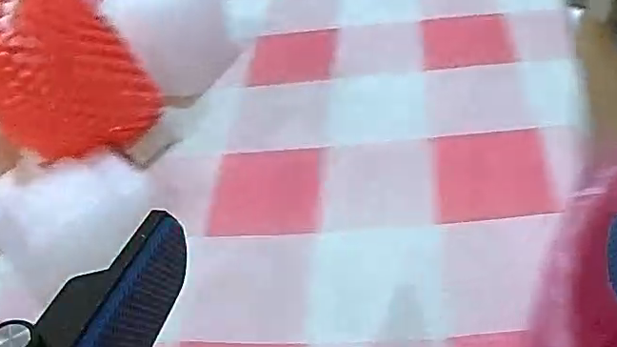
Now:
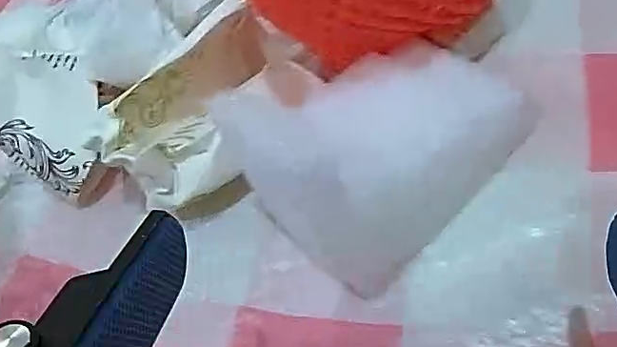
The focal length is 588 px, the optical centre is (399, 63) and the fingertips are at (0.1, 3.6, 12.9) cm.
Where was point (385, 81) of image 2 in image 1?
[67, 175]
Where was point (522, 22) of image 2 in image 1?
[192, 131]
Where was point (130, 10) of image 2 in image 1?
out of view
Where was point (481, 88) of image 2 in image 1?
[124, 179]
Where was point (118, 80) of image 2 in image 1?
out of view
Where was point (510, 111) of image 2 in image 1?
[139, 195]
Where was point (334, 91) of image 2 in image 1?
[40, 182]
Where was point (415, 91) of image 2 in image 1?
[82, 183]
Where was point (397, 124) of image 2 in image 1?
[64, 206]
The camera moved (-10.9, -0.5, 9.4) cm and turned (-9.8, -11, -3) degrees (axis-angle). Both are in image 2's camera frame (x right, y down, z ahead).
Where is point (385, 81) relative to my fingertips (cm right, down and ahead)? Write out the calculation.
In image 1: (67, 175)
Lens distortion: too large to triangulate
Depth by eye ≈ 19.5 cm
Right of the camera = (x - centre x) * depth / focal length = (385 - 399) * 19.5 / 588 = -0.5 cm
Down from the camera = (y - centre y) * depth / focal length = (81 - 63) * 19.5 / 588 = 0.6 cm
Offset = (right, down, depth) - fingertips = (-0.5, 0.6, 19.5) - (0.1, 3.6, 12.9) = (-0.6, -3.0, 6.6) cm
Between the fingers? no
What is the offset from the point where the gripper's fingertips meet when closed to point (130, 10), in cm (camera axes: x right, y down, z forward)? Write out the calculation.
In image 1: out of view, so can't triangulate
Depth by eye ≈ 21.7 cm
Right of the camera ≈ -10.7 cm
Down from the camera ≈ -2.1 cm
Offset = (right, down, depth) - fingertips = (-10.7, -2.1, 21.7) - (0.1, 3.6, 12.9) = (-10.8, -5.7, 8.8) cm
Between the fingers? no
